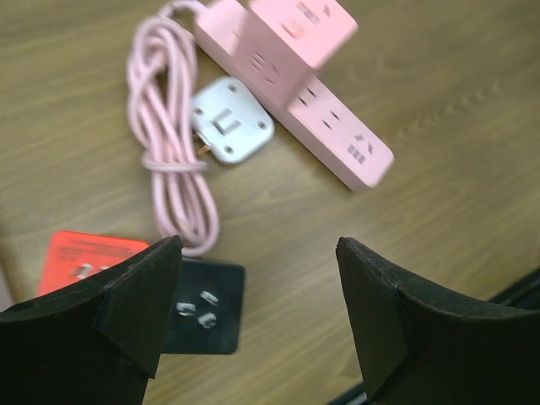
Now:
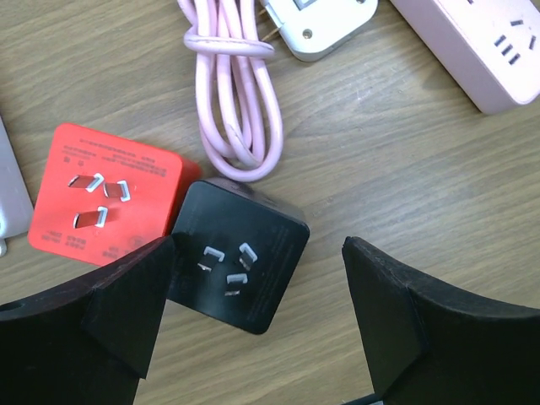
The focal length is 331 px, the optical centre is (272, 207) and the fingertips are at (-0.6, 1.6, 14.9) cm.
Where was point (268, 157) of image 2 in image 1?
[210, 236]
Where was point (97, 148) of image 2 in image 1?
[84, 246]
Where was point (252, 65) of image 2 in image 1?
[193, 176]
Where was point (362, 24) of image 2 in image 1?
[265, 140]
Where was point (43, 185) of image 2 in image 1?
[44, 278]
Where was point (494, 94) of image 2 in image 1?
[356, 181]
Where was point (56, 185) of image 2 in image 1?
[55, 277]
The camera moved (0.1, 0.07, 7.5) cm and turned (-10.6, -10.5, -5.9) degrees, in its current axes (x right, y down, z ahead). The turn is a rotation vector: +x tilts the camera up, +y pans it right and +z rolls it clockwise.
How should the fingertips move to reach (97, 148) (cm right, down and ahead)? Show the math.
Same point in image 1: (84, 246)
Lens distortion: small
With the camera's turn undone = (84, 246) rotated by (10.6, 10.5, 5.9) degrees = (158, 169)
Shift in x = 158 - 97 = 61 px
Pixels from centre = 158 - 272 = -114 px
Depth = (focal length * move right - pixels from centre * move ahead) / shift = (331 * 0.1 - (-114) * 7.5) / 61 = (33.1 - (-855)) / 61 = 888.1 / 61 = 14.6 cm
Right of the camera = (x - centre x) * depth / focal length = (97 - 272) * 14.6 / 331 = -7.7 cm
Down from the camera = (y - centre y) * depth / focal length = (148 - 207) * 14.6 / 331 = -2.6 cm
From the fingertips = (right, down, depth) - fingertips = (-7.7, -2.6, 14.6) - (-0.6, 1.6, 14.9) = (-7.1, -4.2, -0.3) cm
Is that point where the fingertips would close? no
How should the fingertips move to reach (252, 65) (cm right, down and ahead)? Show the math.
Same point in image 1: (193, 176)
Lens distortion: small
With the camera's turn undone = (193, 176) rotated by (10.6, 10.5, 5.9) degrees = (260, 109)
Shift in y = 109 - 65 = 44 px
Pixels from centre = 109 - 207 = -98 px
Depth = (focal length * move down - pixels from centre * move ahead) / shift = (331 * 0.07 - (-98) * 7.5) / 44 = (23.17 - (-735)) / 44 = 758.17 / 44 = 17.2 cm
Right of the camera = (x - centre x) * depth / focal length = (252 - 272) * 17.2 / 331 = -1.0 cm
Down from the camera = (y - centre y) * depth / focal length = (65 - 207) * 17.2 / 331 = -7.4 cm
From the fingertips = (right, down, depth) - fingertips = (-1.0, -7.4, 17.2) - (-0.6, 1.6, 14.9) = (-0.4, -9.0, 2.3) cm
Is that point where the fingertips would close? no
